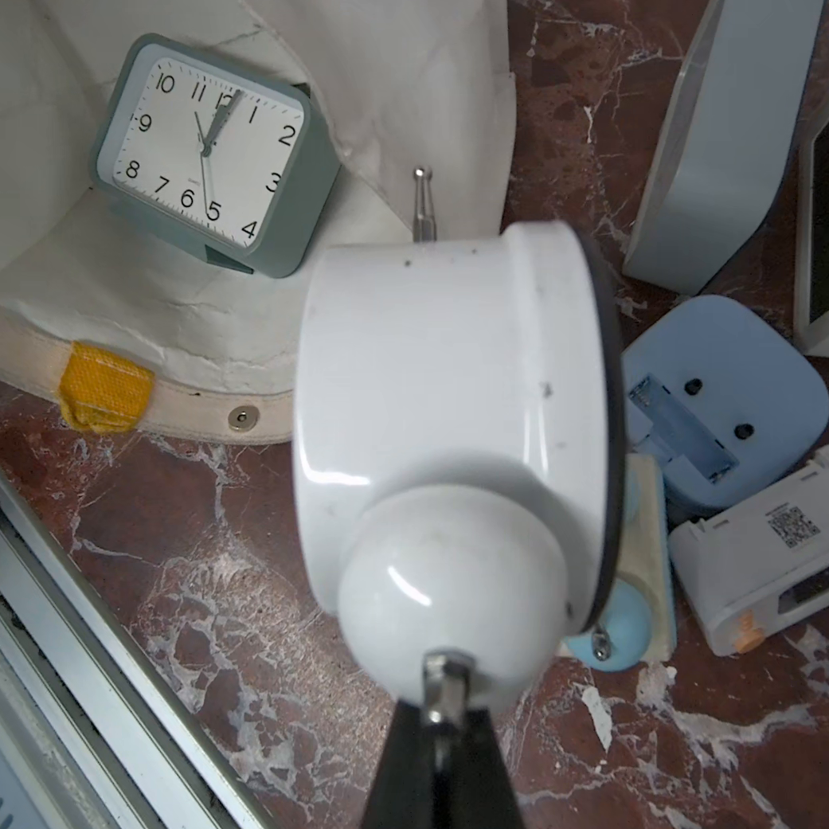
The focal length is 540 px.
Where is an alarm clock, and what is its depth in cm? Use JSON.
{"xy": [217, 163], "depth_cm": 29.7}
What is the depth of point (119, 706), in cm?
31.4
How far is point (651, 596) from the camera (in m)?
0.201
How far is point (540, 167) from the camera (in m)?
0.355
